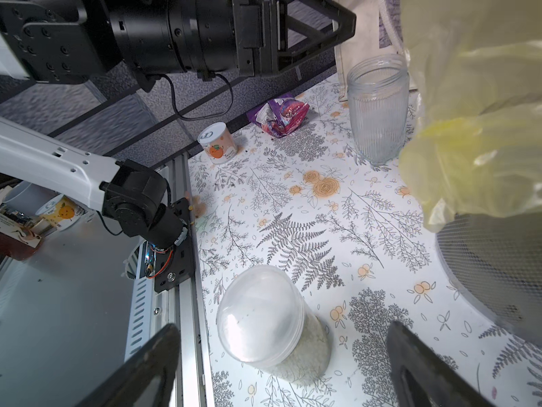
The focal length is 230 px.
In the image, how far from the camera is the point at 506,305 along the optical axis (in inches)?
7.92

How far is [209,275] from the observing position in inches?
14.54

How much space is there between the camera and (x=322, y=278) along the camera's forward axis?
0.973ft

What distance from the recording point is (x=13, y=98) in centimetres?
50.9

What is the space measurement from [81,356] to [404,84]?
1.973 ft

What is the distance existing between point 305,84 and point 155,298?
2.069 feet

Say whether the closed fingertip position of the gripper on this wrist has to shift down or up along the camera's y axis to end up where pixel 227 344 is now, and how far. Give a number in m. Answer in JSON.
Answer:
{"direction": "down", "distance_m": 0.042}

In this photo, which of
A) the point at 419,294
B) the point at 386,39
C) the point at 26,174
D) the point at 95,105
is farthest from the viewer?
the point at 95,105

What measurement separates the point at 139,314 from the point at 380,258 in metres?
0.378

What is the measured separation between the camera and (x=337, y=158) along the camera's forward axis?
425 millimetres

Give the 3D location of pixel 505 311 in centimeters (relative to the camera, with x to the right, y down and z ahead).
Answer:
(21.6, 9.3, 19.9)

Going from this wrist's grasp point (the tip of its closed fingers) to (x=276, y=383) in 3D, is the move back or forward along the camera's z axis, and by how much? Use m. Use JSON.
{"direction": "forward", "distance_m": 0.151}

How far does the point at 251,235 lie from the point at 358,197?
18.4 centimetres

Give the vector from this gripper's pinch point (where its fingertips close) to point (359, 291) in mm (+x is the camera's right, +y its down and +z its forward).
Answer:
(102, 48, 175)

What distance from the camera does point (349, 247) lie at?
1.013 feet

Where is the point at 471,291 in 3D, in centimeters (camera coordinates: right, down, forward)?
(19.9, 8.1, 21.7)

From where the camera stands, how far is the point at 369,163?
38.8cm

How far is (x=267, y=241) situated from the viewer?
36.6cm

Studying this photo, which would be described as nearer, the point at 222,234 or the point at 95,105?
the point at 222,234

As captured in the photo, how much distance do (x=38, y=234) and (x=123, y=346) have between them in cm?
55.0

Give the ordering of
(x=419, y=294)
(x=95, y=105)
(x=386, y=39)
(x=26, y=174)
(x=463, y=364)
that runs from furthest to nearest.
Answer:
(x=95, y=105)
(x=386, y=39)
(x=26, y=174)
(x=419, y=294)
(x=463, y=364)

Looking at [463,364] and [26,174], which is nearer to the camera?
[463,364]

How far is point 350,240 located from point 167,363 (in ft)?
0.892

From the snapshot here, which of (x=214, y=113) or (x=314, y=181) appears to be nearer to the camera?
(x=314, y=181)

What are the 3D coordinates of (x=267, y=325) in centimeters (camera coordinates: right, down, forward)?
(-0.2, 8.1, 16.0)

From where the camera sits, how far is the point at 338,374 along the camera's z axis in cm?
22.9

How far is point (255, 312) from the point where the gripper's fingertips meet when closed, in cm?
7.8
